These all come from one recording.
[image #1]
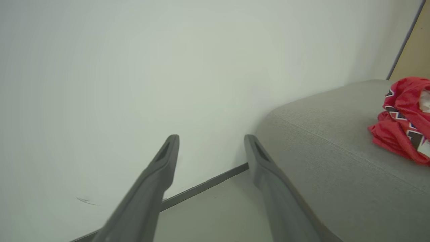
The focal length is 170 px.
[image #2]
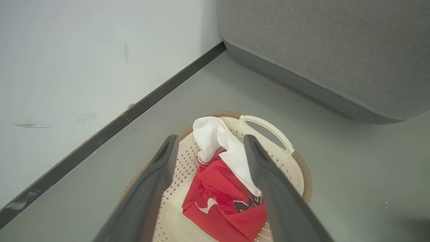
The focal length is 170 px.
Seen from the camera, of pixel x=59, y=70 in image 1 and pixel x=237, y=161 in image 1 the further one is pixel x=237, y=161 in image 1.
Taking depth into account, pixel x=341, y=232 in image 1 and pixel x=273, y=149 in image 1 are 0.277 metres apart.
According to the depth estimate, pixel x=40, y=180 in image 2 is 0.407 metres from the camera.
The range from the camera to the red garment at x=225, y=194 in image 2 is 0.344 metres.
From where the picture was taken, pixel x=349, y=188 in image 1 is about 0.375 metres away.
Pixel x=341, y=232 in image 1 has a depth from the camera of 0.404 metres.
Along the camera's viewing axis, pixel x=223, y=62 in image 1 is 0.459 metres out.
